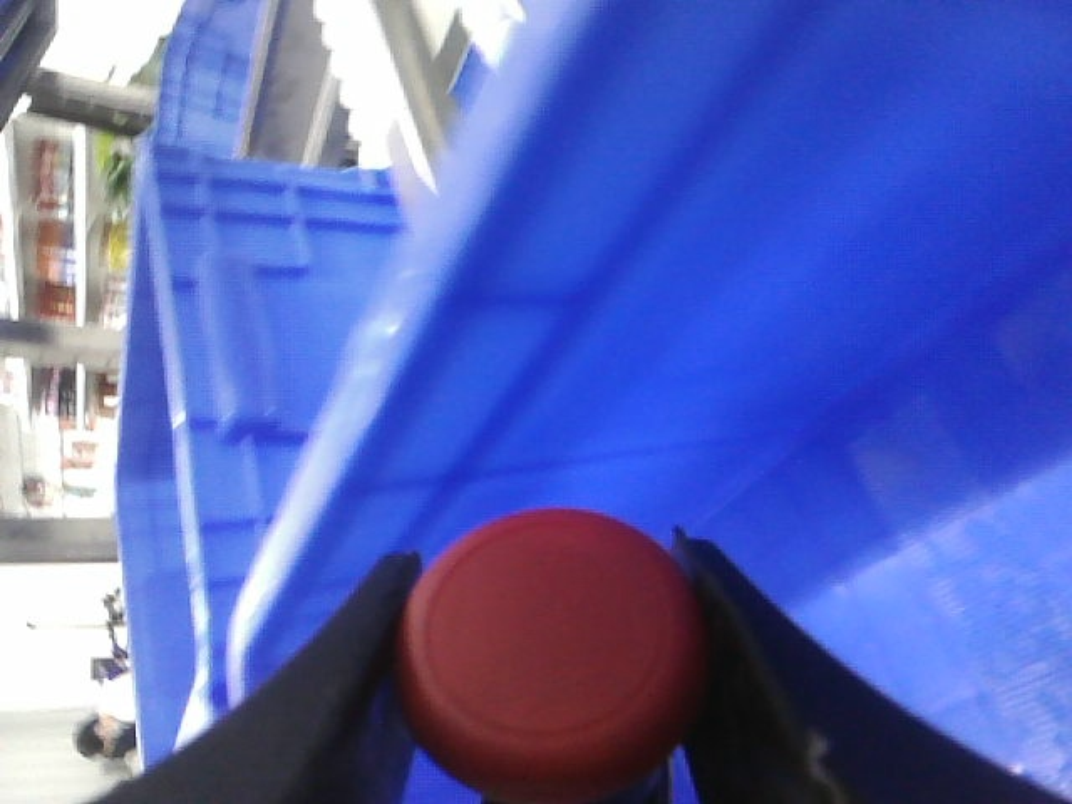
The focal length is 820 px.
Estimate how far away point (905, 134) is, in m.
0.145
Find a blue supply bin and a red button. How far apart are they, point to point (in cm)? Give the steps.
Blue supply bin: at (731, 285), depth ≈ 16.9 cm
Red button: at (553, 645), depth ≈ 9.8 cm
Offset in the image plane ≈ 6.4 cm
Depth offset = 16.9 - 9.8 = 7.1 cm
Straight-line distance = sqrt(offset in the image plane^2 + depth offset^2) = sqrt(6.4^2 + 7.1^2) = 9.6 cm
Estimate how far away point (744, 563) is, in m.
0.294
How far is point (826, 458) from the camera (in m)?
0.263
